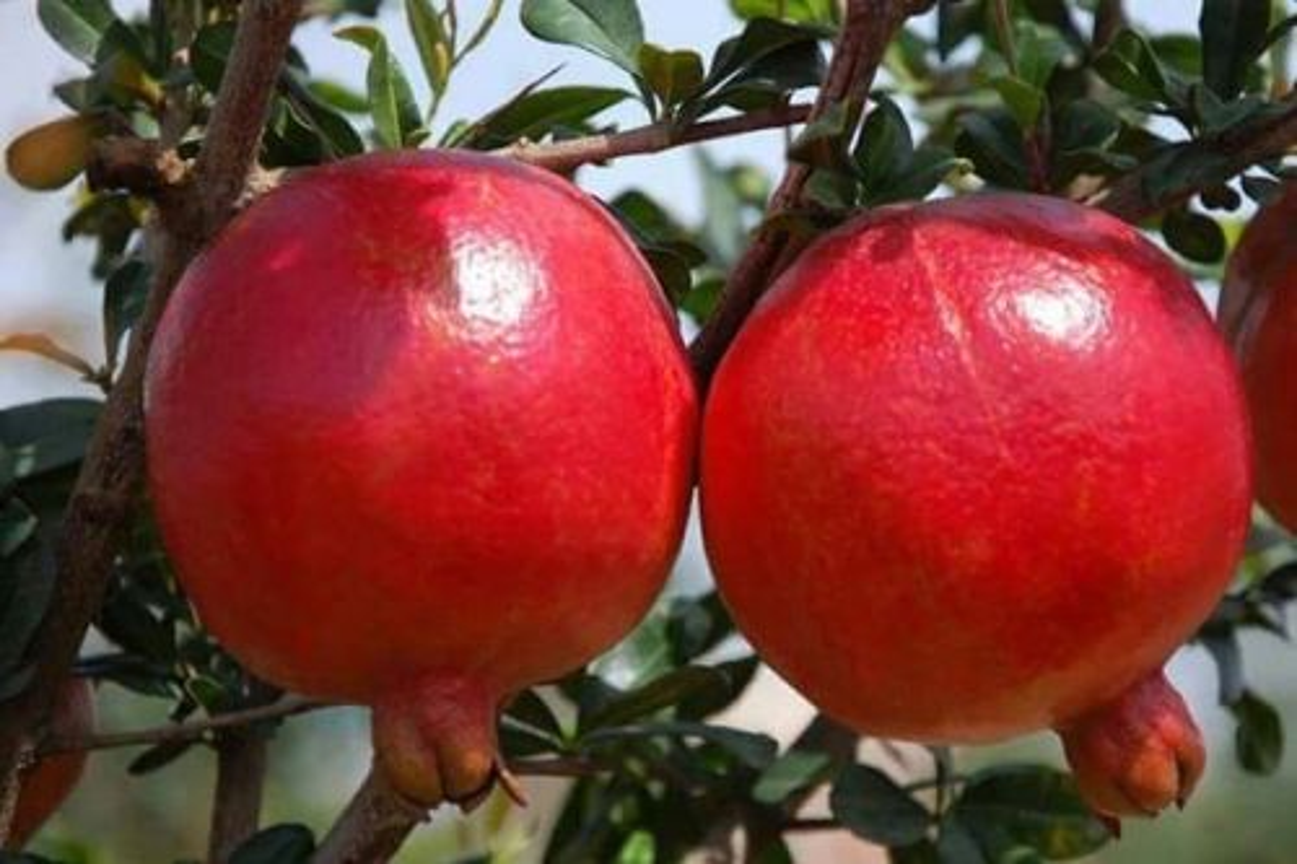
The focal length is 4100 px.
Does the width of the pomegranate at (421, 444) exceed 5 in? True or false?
false
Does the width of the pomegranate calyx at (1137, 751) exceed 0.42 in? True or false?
true
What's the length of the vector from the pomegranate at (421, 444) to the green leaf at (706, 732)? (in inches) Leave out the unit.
8.7
